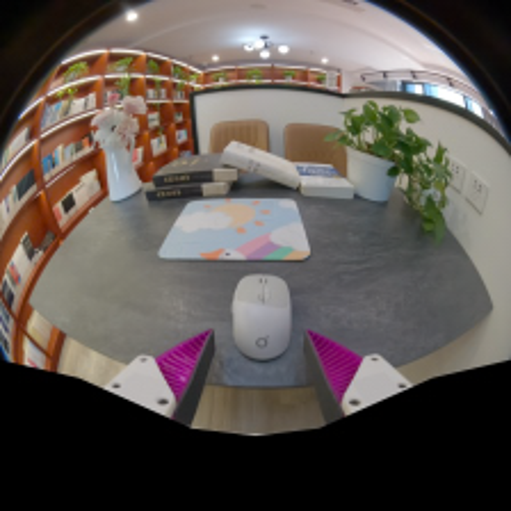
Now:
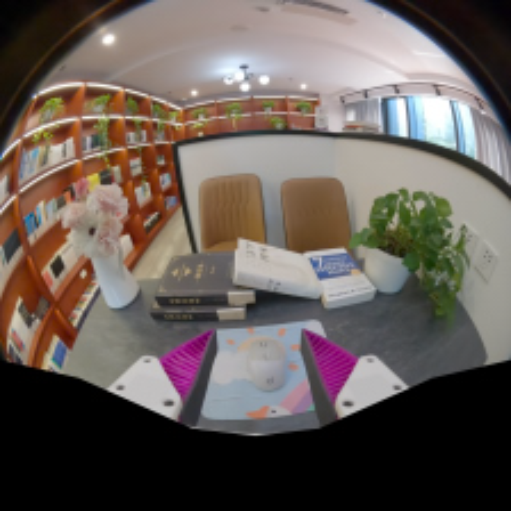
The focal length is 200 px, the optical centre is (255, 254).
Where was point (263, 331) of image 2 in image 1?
[239, 202]
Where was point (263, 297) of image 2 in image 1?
[247, 185]
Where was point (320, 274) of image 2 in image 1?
[302, 173]
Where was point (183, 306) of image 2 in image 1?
[174, 184]
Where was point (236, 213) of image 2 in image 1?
hidden
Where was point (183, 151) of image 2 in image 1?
[199, 100]
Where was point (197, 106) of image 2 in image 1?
[217, 70]
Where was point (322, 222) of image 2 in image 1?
hidden
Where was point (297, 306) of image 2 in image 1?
[276, 191]
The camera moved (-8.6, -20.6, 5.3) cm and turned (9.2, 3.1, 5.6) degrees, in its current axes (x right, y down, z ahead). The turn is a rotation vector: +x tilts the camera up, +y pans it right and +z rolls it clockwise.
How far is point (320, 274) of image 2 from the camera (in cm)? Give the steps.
In image 1: (302, 173)
Lens distortion: too large to triangulate
Depth by eye ≈ 50.2 cm
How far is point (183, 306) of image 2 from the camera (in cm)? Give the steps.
In image 1: (174, 184)
Lens distortion: too large to triangulate
Depth by eye ≈ 43.1 cm
